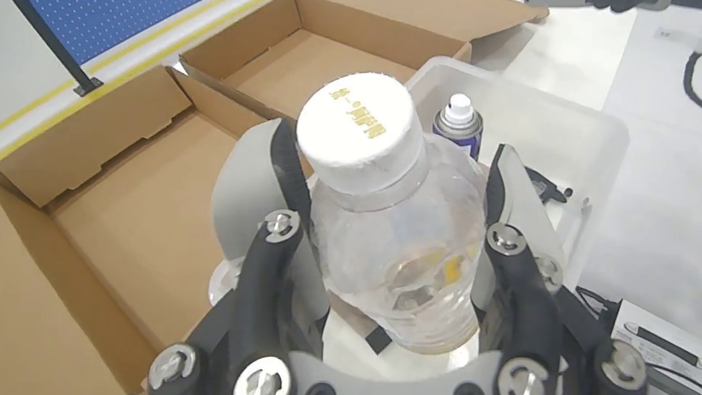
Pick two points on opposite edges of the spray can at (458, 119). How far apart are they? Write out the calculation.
Physical size ≈ 4.0 cm
Endpoints: (442, 109), (481, 135)
Size in pixels = sqrt((481 - 442)^2 + (135 - 109)^2) = 47 px
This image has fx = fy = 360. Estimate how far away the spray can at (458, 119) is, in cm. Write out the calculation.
Distance = focal length * physical size / size in pixels = 360 * 4.0 / 47 = 30.6 cm
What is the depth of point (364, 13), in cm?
51.3
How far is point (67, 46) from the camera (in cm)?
183.1
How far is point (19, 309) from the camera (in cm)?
25.4
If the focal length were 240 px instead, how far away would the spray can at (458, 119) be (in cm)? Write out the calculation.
Distance = focal length * physical size / size in pixels = 240 * 4.0 / 47 = 20.4 cm
